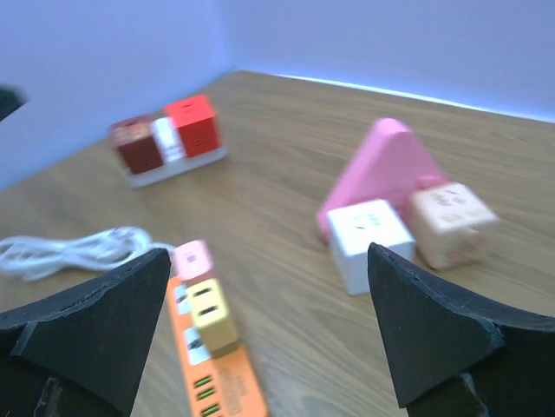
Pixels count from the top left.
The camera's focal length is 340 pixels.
Relative to my fingers, the orange plastic power strip at (222, 387) is on my left.
Seen from the wrist camera, the white cube socket at (452, 223) is offset from the fingertips by 15.5 cm to the right.
Along the tool axis, the white cube socket at (452, 223) sits beyond the tool tip by 9.9 cm.
In the gripper's forward direction, the gap from the tips to the small yellow cube-shaped plug at (212, 321) measures 1.1 cm.
